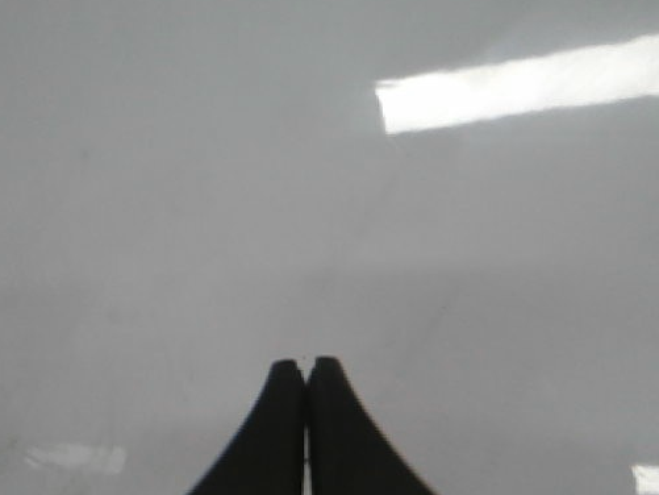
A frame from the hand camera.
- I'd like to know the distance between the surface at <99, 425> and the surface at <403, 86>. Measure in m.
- roughly 0.189 metres
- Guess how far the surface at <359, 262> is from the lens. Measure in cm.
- roughly 25.2 centimetres
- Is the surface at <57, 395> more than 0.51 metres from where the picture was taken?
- no
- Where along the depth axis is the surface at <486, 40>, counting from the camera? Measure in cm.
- roughly 25.4 centimetres
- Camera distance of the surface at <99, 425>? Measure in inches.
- roughly 10.7 inches
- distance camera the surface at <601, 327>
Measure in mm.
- roughly 224 millimetres
